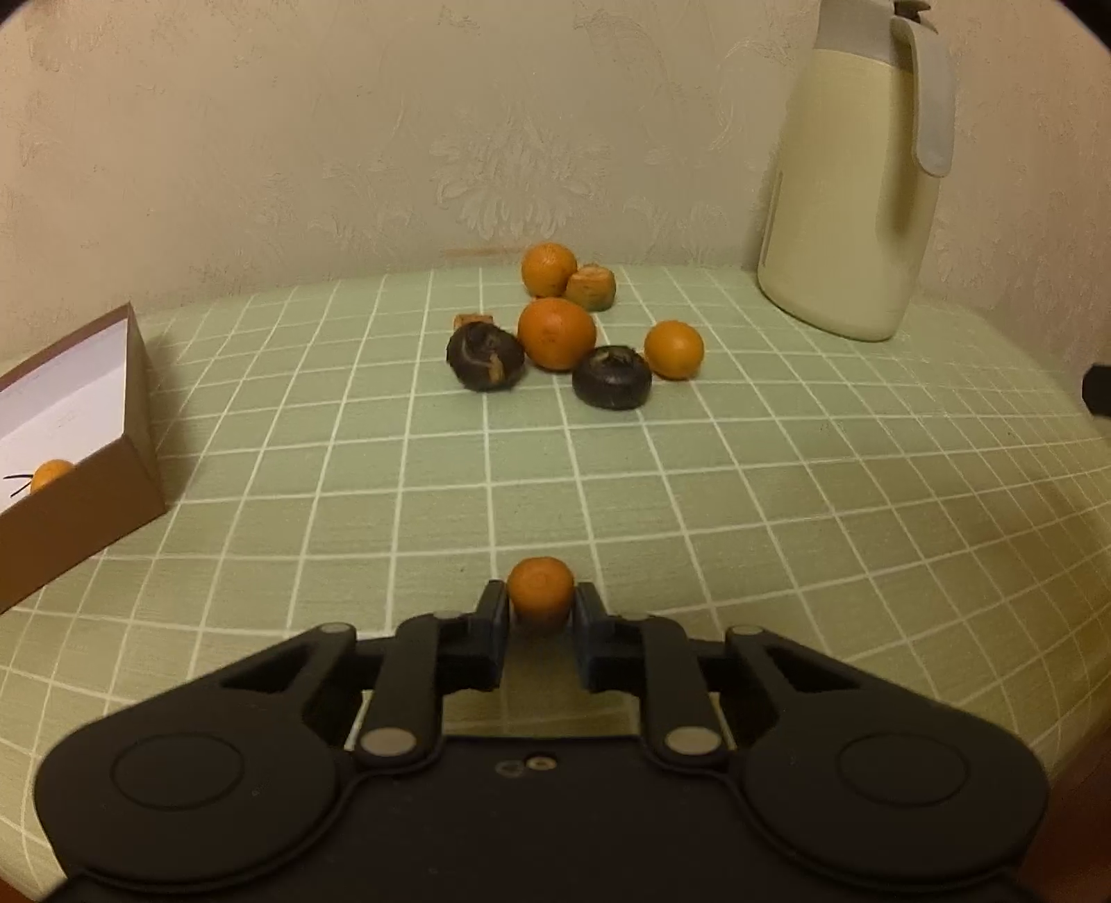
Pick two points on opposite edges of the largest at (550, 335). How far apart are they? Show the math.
Real size ≈ 3.8 cm
Edge pixels: (528, 357), (580, 307)
Size in the image = √((580 − 528)² + (357 − 307)²) = 72 px
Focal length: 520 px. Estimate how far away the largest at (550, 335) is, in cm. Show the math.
Distance = focal length × real size ÷ size in the image = 520 × 3.8 ÷ 72 = 27.4 cm
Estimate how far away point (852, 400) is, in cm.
27.1
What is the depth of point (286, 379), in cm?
27.2
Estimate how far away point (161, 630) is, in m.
0.15
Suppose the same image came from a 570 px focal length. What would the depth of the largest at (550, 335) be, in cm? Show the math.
Distance = focal length × real size ÷ size in the image = 570 × 3.8 ÷ 72 = 30.1 cm
